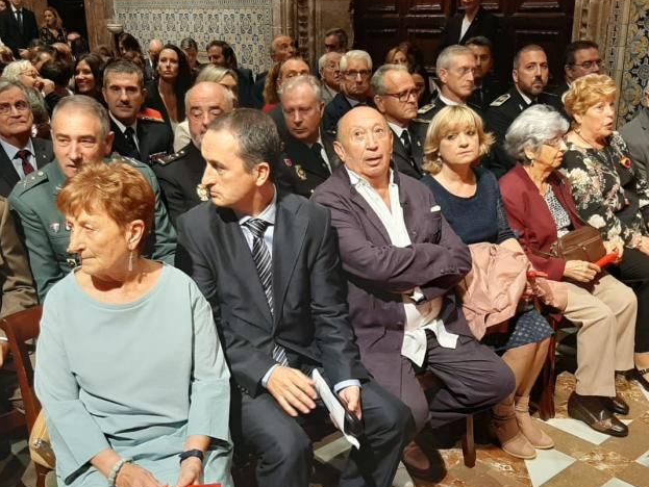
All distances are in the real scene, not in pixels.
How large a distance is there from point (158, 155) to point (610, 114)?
101 inches

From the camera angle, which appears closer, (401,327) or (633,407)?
(401,327)

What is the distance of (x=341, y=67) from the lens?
5419 millimetres

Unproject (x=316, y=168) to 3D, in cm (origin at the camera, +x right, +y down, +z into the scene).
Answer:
(-5, -44, 433)

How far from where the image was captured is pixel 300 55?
8.02 meters

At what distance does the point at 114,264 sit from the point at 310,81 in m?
2.37

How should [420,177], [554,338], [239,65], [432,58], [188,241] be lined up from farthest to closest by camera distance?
[239,65]
[432,58]
[420,177]
[554,338]
[188,241]

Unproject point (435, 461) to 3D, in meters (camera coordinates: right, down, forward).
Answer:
(0.51, 1.01, 3.36)

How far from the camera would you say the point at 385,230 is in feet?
10.3

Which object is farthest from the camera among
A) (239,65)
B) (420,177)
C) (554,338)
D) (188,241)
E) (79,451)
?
(239,65)

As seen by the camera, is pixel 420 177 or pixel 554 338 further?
pixel 420 177

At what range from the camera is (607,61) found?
6546mm

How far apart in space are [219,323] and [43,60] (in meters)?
5.31

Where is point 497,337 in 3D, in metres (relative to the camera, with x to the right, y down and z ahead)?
(0.81, 0.44, 3.46)

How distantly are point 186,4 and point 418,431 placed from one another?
30.2ft

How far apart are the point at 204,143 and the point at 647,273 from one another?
259cm

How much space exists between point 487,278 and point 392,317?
574 mm

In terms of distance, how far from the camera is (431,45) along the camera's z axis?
849cm

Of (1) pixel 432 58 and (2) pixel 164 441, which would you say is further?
(1) pixel 432 58

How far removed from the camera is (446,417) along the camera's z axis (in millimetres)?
3162

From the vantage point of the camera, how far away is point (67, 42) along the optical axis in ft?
38.6

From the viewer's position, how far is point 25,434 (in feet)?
9.33

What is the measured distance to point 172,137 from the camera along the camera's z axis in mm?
4816
